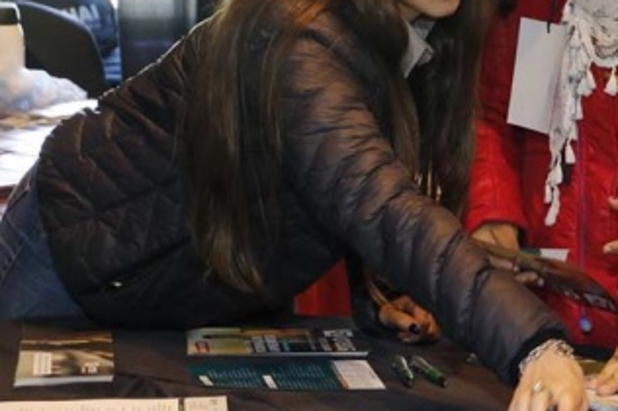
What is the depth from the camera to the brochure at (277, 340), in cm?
352.9
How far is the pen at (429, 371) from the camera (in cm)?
343.9
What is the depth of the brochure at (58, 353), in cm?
341.4
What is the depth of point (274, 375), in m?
3.398
